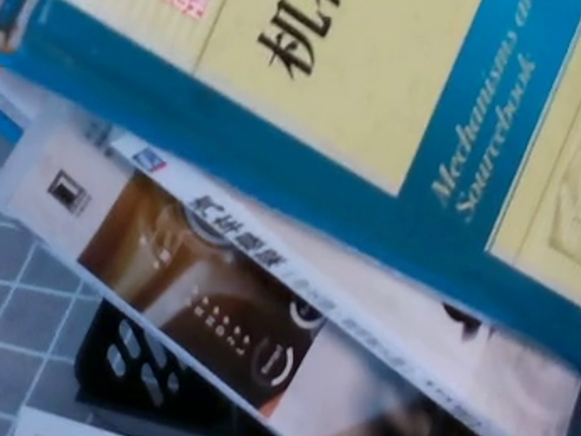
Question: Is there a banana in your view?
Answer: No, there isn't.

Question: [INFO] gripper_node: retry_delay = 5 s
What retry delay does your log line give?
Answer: The log line gives a retry delay of 5 s.

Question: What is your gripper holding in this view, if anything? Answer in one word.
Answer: Nothing

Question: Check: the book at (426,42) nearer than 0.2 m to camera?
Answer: no

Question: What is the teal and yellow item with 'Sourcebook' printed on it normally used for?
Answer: It is a book, normally used for reading and looking up information.

